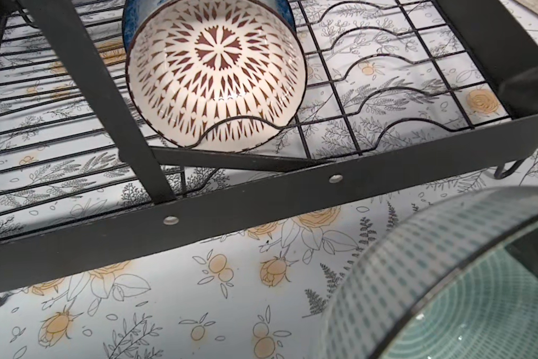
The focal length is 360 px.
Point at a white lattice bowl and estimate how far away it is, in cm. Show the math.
Location: (214, 68)
Opposite edges: (161, 6), (270, 138)
Apparent size = √((270 - 161)² + (138 - 6)²) = 171 px
Actual size ≈ 10.9 cm
Depth = focal length × actual size / apparent size = 360 × 10.9 / 171 = 22.9 cm
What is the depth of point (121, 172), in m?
0.279
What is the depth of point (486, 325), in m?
0.124
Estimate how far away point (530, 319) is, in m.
0.119
